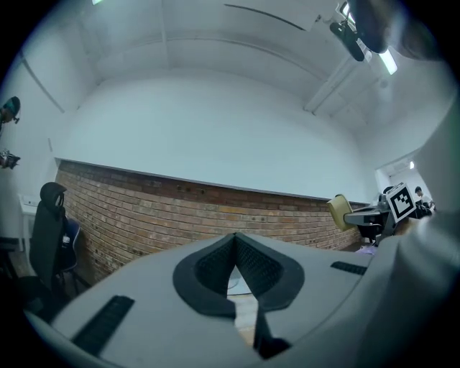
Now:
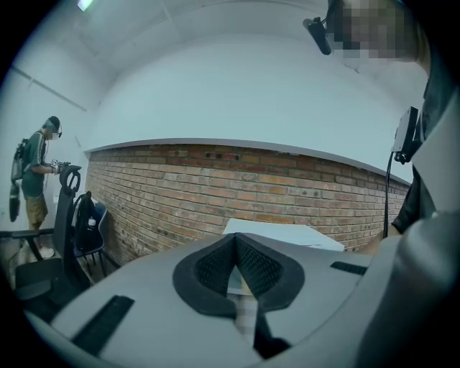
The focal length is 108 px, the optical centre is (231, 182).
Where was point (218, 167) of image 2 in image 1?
[187, 198]
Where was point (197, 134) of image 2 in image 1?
[172, 173]
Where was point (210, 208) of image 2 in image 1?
[180, 231]
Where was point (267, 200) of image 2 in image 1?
[225, 225]
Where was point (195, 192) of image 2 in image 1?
[167, 219]
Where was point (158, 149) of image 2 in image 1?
[135, 177]
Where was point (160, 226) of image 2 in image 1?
[136, 246]
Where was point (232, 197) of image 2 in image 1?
[198, 223]
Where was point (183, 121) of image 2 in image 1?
[161, 160]
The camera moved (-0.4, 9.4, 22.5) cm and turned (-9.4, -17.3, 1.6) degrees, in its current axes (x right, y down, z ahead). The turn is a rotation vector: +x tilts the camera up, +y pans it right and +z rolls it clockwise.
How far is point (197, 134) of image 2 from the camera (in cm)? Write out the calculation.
Same point in image 1: (172, 173)
Lens distortion: too large to triangulate
Depth by eye: about 57.7 cm
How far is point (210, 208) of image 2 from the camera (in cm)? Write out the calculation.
Same point in image 1: (180, 231)
Lens distortion: too large to triangulate
Depth by eye: about 67.3 cm
